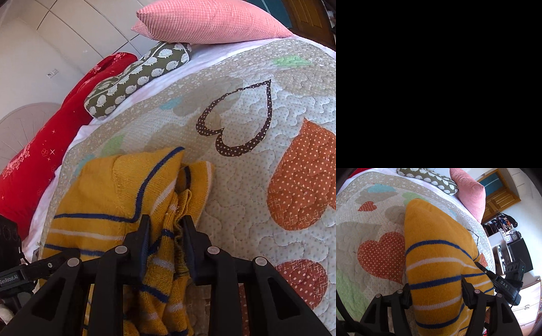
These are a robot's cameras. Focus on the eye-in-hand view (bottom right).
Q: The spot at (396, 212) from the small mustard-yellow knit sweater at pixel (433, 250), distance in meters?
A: 0.141m
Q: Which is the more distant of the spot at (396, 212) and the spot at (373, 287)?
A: The spot at (396, 212)
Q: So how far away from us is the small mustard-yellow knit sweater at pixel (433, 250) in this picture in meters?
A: 0.083m
